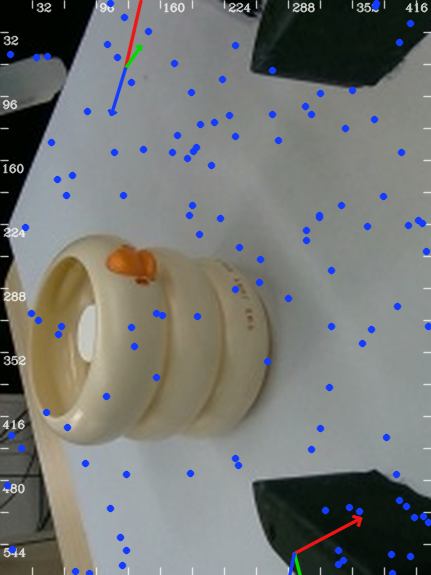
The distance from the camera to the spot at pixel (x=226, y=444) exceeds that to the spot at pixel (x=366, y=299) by 62 mm.
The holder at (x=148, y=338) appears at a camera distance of 230 mm.
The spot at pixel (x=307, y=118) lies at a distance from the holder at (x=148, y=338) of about 148 mm.
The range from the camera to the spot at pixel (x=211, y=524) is 300 mm.
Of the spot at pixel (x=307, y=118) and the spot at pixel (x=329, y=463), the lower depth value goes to the spot at pixel (x=329, y=463).
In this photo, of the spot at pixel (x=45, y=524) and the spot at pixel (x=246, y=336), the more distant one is the spot at pixel (x=45, y=524).
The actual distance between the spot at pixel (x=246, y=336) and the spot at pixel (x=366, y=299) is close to 62 mm.
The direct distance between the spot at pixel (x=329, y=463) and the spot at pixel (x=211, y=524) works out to 99 mm.
